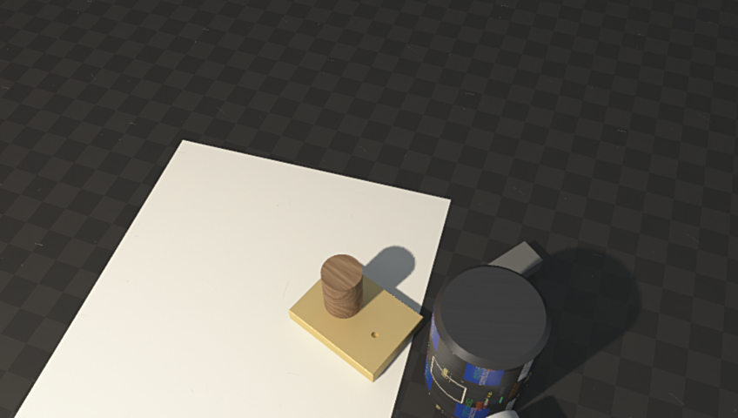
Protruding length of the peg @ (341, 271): 4 centimetres
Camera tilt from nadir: 36 deg
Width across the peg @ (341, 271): 3 centimetres
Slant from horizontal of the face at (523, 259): 0 deg
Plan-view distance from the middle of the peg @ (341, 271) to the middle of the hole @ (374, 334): 4 centimetres
